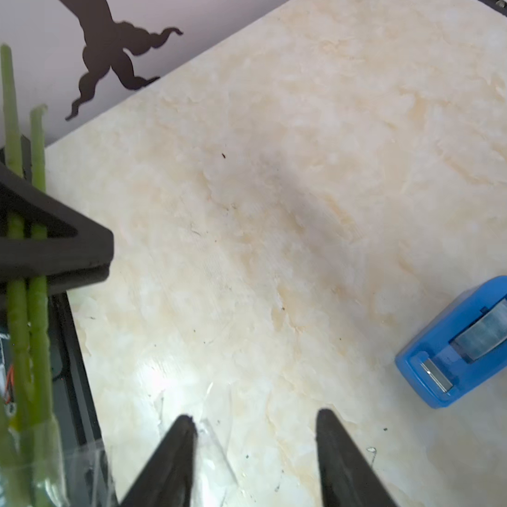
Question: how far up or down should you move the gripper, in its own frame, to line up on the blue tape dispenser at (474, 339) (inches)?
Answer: Down by 3.2 inches

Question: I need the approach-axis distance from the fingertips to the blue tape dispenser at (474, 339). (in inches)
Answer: About 5.3 inches

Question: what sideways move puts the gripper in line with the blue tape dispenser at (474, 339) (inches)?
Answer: Right by 7.0 inches

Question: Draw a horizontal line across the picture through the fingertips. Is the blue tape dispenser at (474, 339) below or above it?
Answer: Above

